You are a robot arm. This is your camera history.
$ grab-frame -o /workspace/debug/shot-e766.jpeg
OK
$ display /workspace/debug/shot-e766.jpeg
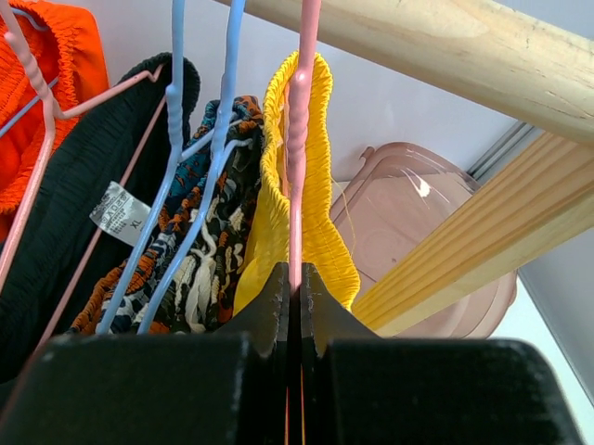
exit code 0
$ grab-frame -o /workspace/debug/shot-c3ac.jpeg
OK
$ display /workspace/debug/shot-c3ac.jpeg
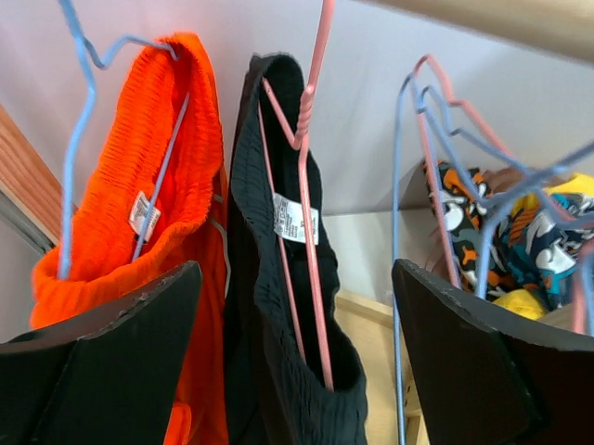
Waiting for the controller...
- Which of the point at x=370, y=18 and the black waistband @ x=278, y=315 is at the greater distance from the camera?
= point at x=370, y=18
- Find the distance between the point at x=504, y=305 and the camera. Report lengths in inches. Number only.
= 19.3
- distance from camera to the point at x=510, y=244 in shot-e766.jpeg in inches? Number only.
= 6.2
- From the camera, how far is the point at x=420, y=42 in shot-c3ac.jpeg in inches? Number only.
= 17.2
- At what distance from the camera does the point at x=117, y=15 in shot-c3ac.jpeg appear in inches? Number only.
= 14.4
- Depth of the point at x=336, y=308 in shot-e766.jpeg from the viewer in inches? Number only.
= 3.6
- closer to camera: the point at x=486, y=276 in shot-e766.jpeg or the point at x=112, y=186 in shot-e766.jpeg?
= point at x=486, y=276 in shot-e766.jpeg
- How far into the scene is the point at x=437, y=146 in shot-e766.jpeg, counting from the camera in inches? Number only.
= 31.4
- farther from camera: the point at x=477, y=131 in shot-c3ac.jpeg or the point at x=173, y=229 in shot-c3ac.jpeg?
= point at x=477, y=131 in shot-c3ac.jpeg
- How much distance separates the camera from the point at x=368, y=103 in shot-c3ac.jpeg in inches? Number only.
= 19.9
